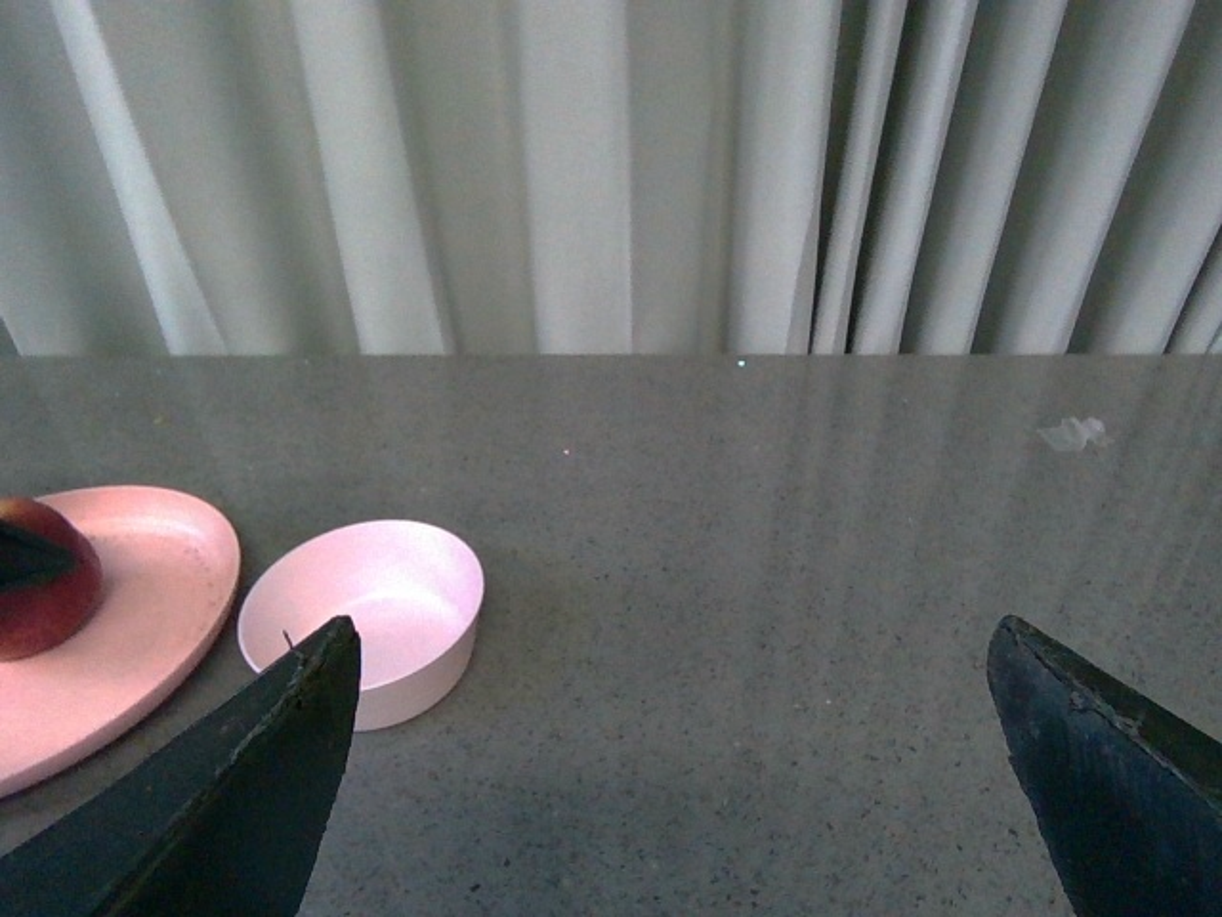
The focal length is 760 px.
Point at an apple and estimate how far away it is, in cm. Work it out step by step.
Location: (48, 562)
Edges: (51, 509), (51, 646)
Size in pixels = 646 - 509 = 137 px
Actual size ≈ 7.3 cm
Depth = focal length * actual size / size in pixels = 760 * 7.3 / 137 = 40.5 cm
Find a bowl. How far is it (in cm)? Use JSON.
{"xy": [405, 577], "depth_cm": 43.6}
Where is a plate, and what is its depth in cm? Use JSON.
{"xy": [167, 545], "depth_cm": 47.8}
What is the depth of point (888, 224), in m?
0.638
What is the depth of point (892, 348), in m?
0.709
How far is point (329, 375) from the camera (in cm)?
69.0
